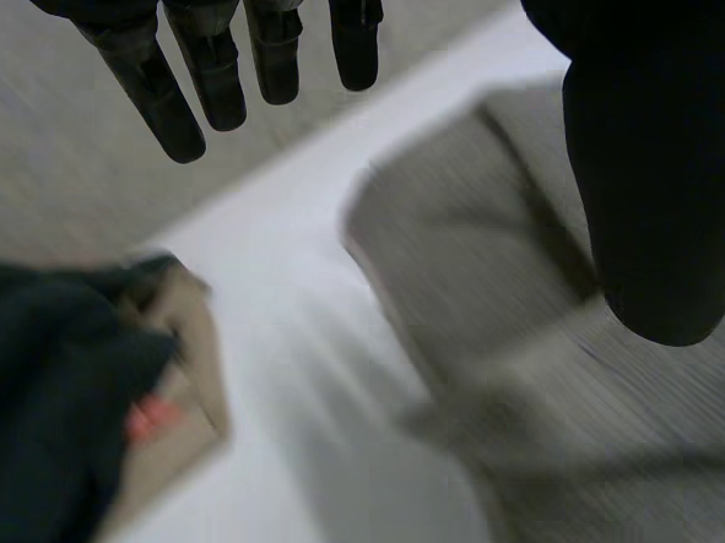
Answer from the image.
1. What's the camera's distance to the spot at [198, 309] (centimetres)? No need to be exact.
40 cm.
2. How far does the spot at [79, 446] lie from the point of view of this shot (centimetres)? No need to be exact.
28 cm.
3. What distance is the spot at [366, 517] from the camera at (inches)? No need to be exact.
9 in.
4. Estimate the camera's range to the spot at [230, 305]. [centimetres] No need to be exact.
42 cm.
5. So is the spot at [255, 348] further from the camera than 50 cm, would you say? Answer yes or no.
No.
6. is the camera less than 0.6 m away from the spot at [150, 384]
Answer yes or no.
Yes.
